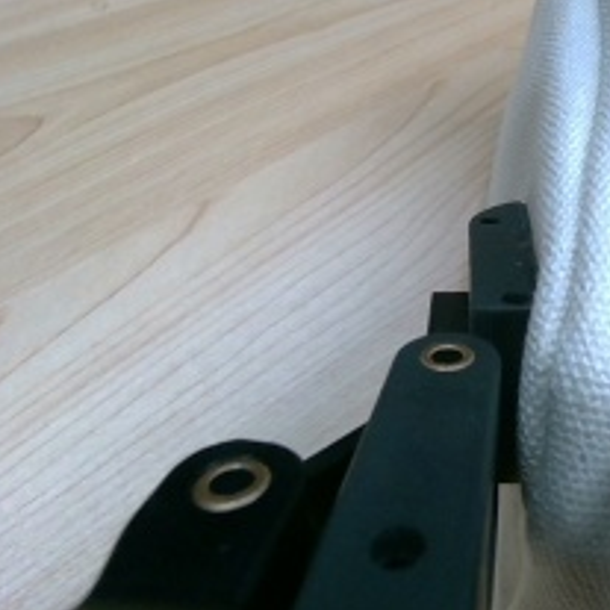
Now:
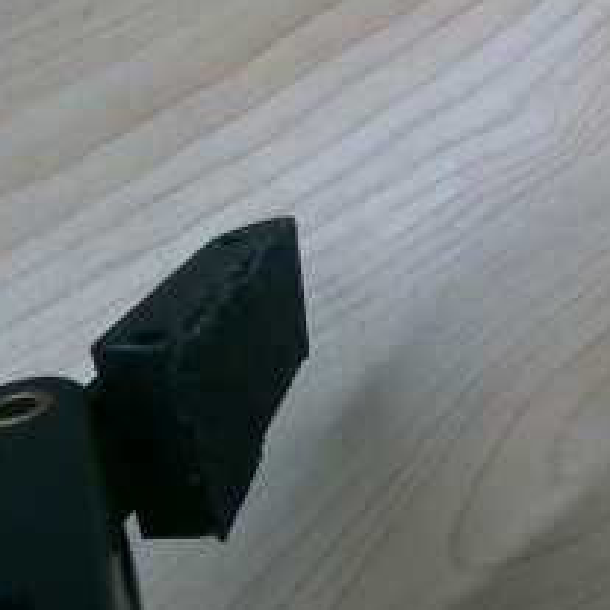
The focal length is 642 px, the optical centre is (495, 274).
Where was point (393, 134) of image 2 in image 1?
out of view
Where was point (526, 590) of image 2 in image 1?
out of view
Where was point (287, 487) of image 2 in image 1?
out of view
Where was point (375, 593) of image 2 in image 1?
out of view
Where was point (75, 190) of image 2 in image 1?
out of view
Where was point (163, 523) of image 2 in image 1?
on the gripper
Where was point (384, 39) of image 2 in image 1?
out of view
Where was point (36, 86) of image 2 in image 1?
out of view
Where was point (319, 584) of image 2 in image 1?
out of view
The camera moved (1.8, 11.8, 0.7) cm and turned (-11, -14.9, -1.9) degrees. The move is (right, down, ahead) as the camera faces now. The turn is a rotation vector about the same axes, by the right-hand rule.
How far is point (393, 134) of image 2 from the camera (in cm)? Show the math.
Match in image 1: out of view, so can't triangulate
Depth by eye ≈ 13.8 cm
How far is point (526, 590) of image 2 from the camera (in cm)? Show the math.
Match in image 1: out of view, so can't triangulate
Depth by eye ≈ 10.3 cm
